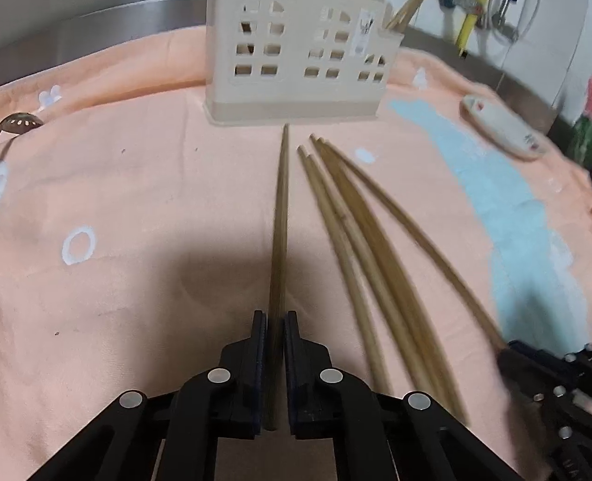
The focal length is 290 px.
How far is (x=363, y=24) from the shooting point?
0.651ft

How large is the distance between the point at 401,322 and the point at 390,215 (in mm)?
83

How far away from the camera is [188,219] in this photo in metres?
0.16

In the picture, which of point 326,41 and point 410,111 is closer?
point 326,41

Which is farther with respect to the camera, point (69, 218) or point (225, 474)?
point (69, 218)

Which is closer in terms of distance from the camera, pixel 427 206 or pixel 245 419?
pixel 245 419

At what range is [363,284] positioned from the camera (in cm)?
15.8

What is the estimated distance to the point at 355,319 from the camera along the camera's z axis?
0.14 m

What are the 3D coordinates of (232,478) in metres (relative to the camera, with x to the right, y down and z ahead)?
(-0.024, 0.097, 0.084)

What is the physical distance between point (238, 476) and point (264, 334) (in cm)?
6.4

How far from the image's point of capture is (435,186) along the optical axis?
241 millimetres

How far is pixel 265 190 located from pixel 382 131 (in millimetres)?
174

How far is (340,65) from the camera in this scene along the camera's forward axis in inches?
9.02

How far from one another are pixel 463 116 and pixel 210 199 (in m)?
0.46

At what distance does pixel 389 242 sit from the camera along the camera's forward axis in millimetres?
182

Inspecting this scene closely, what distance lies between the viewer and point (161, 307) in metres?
0.13

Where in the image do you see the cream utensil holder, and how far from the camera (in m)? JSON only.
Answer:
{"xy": [300, 64], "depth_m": 0.215}

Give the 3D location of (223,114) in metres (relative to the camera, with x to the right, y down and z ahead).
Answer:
(-0.063, -0.113, 0.233)
